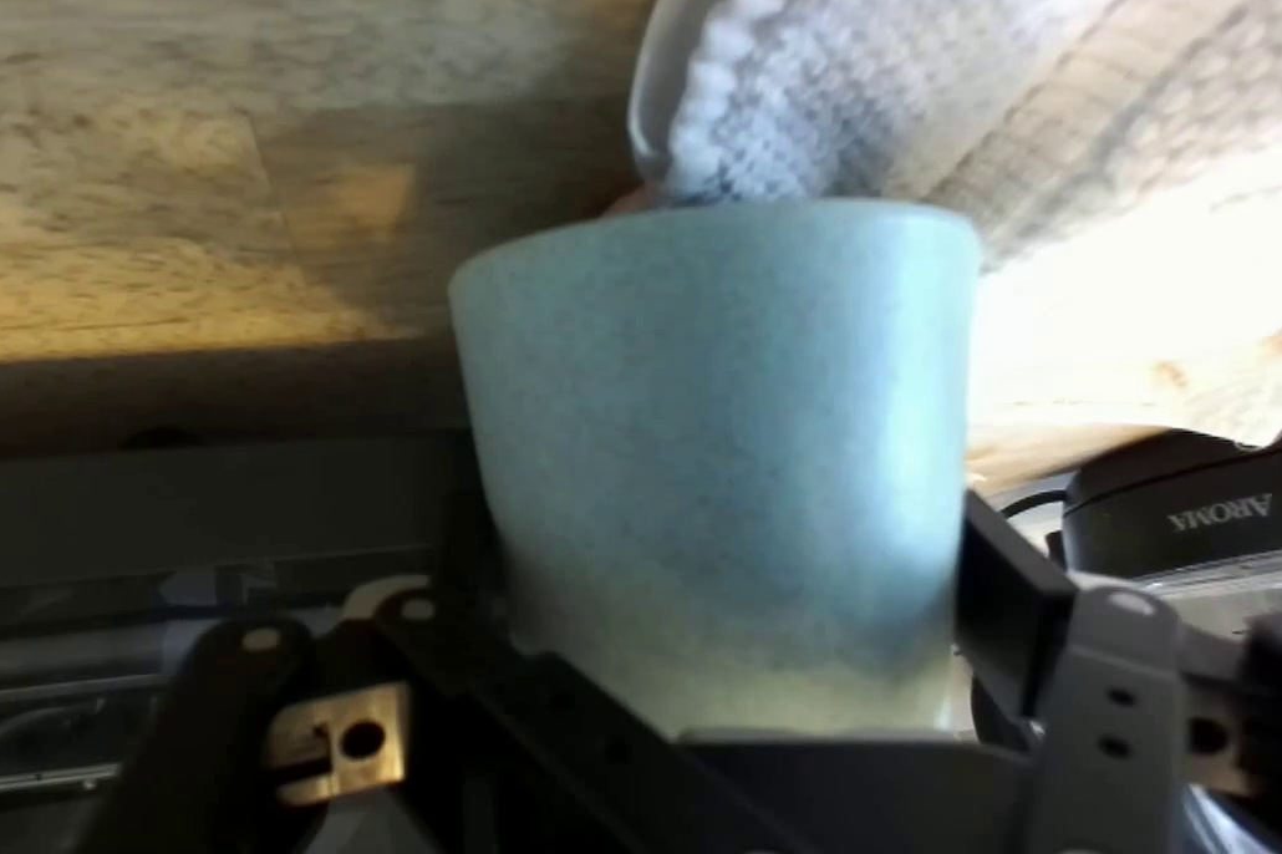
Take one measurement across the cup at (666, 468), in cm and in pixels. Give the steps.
Actual span ~ 7.1 cm
Edges: (481, 470), (962, 466)
Span in the image = sqrt((962 - 481)**2 + (470 - 466)**2) = 481 px
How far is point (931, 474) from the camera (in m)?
0.13
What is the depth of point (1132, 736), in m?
0.09
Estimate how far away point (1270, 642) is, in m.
0.11
